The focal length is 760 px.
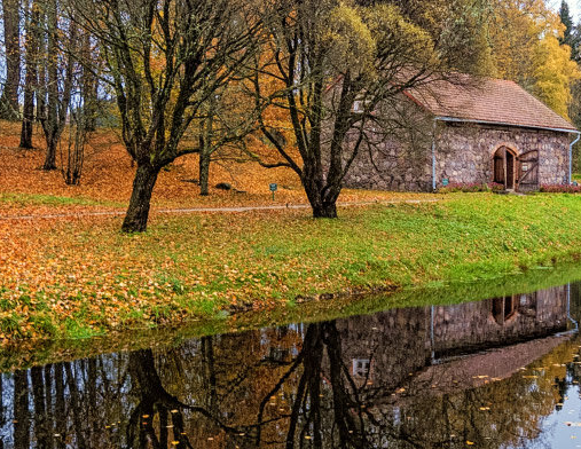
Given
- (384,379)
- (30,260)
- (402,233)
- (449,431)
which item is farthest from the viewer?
(402,233)

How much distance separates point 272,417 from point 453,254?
11.6 meters

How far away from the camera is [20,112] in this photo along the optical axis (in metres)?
22.1

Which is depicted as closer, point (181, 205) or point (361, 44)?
point (361, 44)

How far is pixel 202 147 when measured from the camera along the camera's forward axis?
1707 cm

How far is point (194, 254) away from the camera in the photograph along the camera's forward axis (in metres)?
14.8

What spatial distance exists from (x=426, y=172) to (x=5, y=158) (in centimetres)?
1385

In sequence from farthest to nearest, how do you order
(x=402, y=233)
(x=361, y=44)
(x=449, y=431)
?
(x=402, y=233)
(x=361, y=44)
(x=449, y=431)

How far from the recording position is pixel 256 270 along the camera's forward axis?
14755 mm

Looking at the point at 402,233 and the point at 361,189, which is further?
the point at 361,189

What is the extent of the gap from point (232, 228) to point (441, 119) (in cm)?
1247

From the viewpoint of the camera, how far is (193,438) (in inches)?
293

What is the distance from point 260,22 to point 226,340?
726 cm

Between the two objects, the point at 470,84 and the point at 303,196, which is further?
the point at 303,196

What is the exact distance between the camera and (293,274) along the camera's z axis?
15041 millimetres

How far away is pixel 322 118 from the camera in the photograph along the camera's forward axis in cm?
1880

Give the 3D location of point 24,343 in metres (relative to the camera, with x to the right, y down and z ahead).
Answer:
(-3.55, 1.63, 11.06)

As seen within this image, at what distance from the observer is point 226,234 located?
659 inches

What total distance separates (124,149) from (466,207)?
1235 centimetres

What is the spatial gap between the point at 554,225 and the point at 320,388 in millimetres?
17398

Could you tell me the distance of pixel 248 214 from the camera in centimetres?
1957

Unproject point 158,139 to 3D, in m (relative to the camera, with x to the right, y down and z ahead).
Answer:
(-2.54, -1.68, 15.89)

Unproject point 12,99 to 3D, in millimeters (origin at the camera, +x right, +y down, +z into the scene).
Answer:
(-8299, -3785, 25044)
